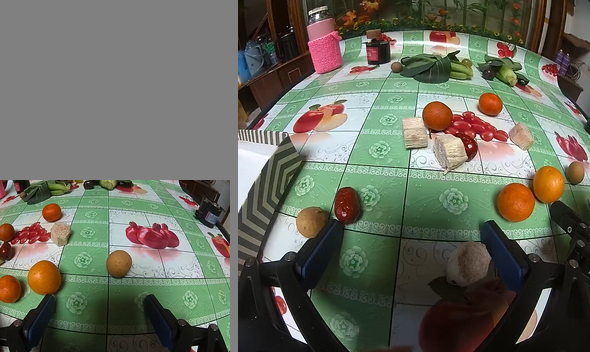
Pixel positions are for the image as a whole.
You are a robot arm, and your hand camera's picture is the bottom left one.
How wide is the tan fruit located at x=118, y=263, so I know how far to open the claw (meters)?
around 0.025m

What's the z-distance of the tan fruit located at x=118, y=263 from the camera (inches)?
around 4.7in

